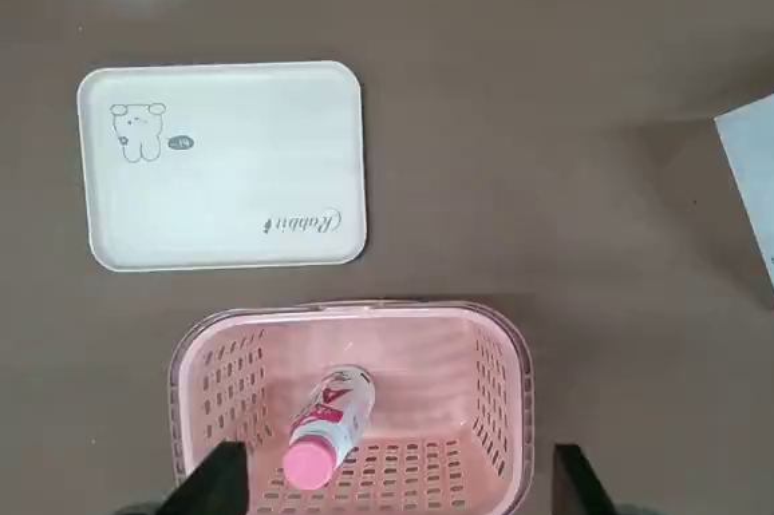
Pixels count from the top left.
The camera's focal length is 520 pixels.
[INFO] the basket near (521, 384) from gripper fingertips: 11.2 in
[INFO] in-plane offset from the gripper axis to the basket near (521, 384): right: 3.1 in, down: 2.6 in
